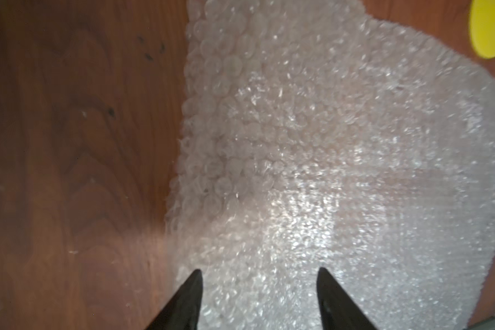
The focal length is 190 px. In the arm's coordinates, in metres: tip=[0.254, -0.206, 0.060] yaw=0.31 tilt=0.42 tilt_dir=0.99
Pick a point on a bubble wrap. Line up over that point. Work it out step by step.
Bubble wrap: at (353, 162)
Where the gripper would land: (244, 229)
Offset right in the image ≈ 0.082 m
Offset up in the image ≈ 0.042 m
Image right, in the arm's axes = (cos(yaw), sin(yaw)) = (cos(0.31), sin(0.31)) = (0.952, 0.305)
Image up, in the arm's axes = (-sin(yaw), cos(yaw)) = (-0.305, 0.952)
Move = offset right × image right + offset up × image up = 0.082 × (0.952, 0.305) + 0.042 × (-0.305, 0.952) = (0.065, 0.065) m
New position = tip + move = (0.254, -0.206) + (0.065, 0.065) = (0.319, -0.141) m
Length of the move = √(0.065² + 0.065²) = 0.092 m
Lined up before moving (within 0.02 m)? 0.092 ≥ 0.02, so no
